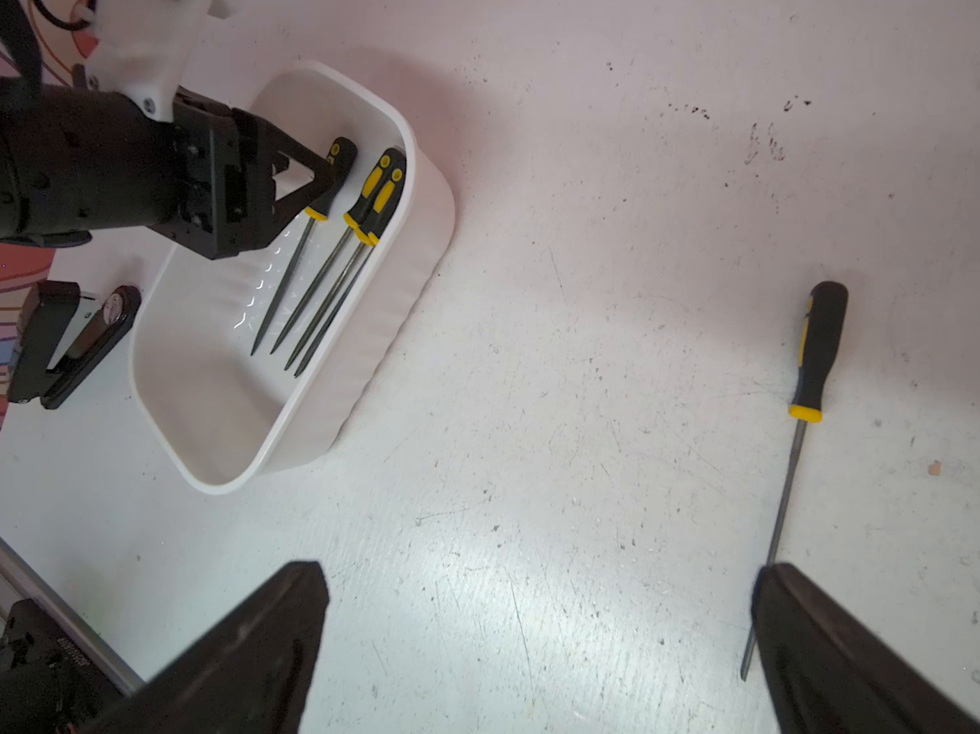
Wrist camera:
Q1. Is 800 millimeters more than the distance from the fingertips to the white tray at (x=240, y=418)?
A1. yes

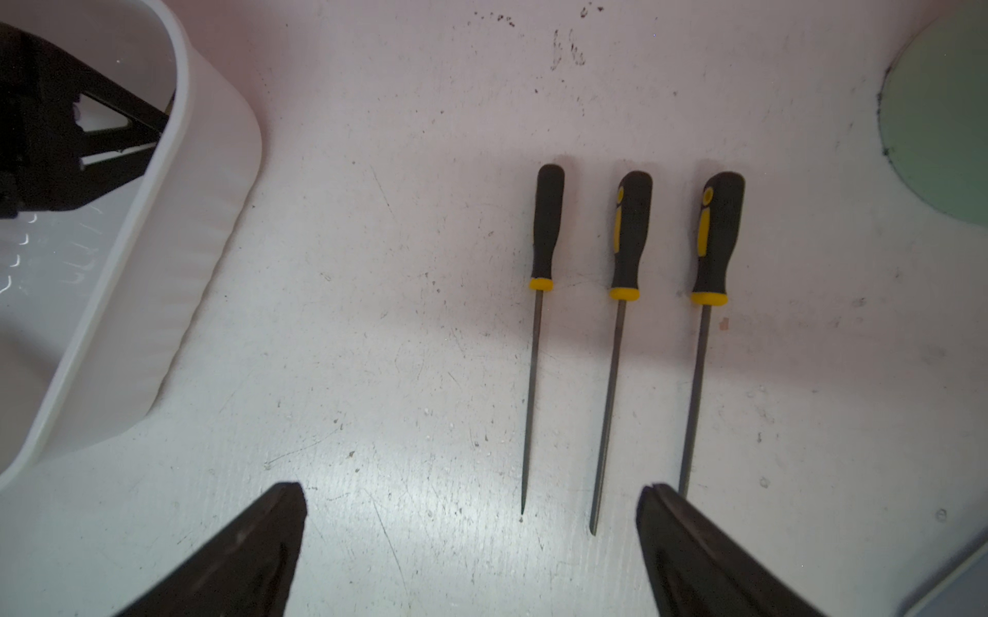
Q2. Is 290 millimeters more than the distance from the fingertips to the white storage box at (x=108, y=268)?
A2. yes

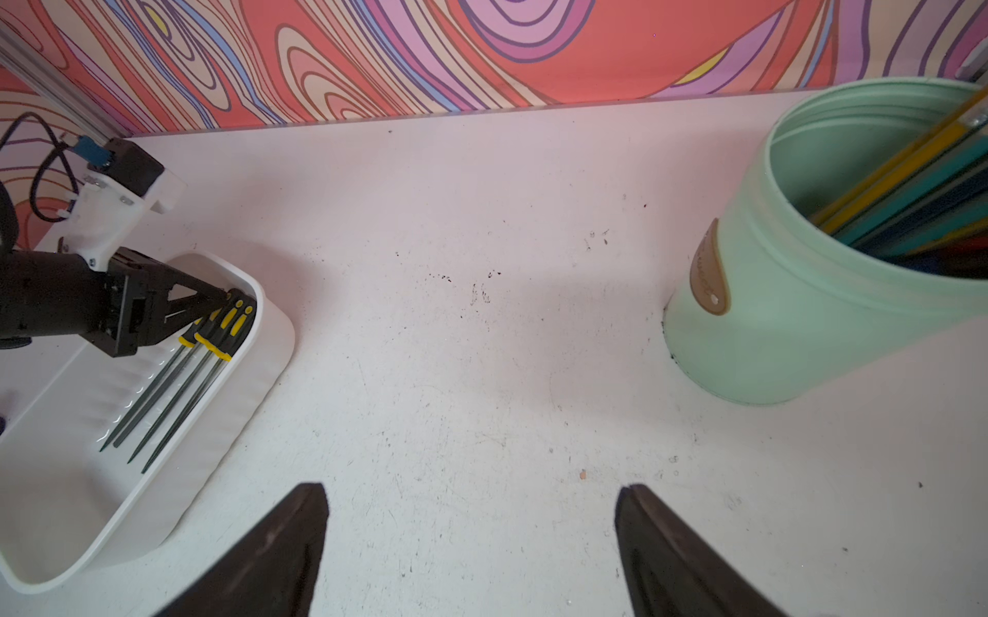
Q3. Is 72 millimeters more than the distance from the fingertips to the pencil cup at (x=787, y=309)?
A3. no

